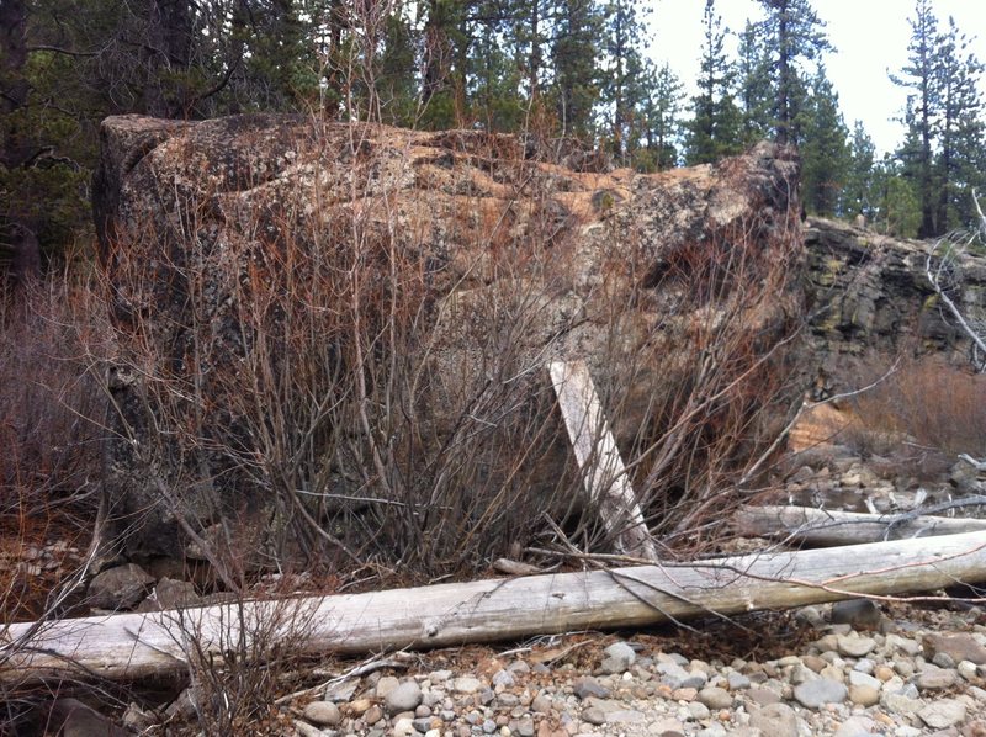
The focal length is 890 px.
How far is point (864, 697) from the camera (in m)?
4.15
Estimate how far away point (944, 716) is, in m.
3.99
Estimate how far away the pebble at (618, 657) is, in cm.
437.9
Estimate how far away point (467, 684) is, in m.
4.11
